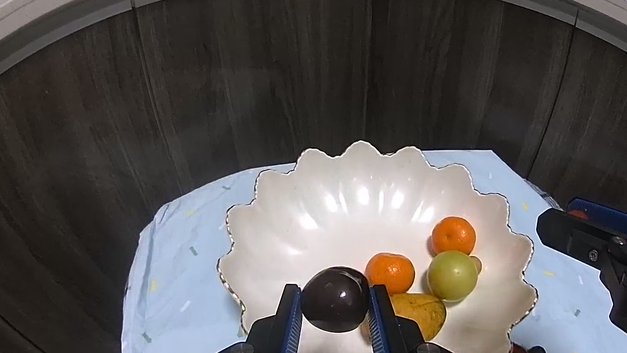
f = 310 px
Question: For the sentence 'the dark purple round fruit near (336, 299) is ___ than the green fruit near (452, 276)', which word would give a correct statement, bigger or smaller? Format: JSON
Answer: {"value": "smaller"}

Question: Rebuilding this photo as paper cutout layers, should the dark purple round fruit near (336, 299) be placed behind the green fruit near (452, 276)? Format: JSON
Answer: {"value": "no"}

Question: If sunlight bounced off a mirror at the dark purple round fruit near (336, 299) and landed on the green fruit near (452, 276), which way in the frame would the reflected light travel, right or left? Format: JSON
Answer: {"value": "right"}

Question: Is the claim 'the yellow pear is nearer the camera than the dark purple round fruit near (336, 299)' false? Format: JSON
Answer: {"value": "yes"}

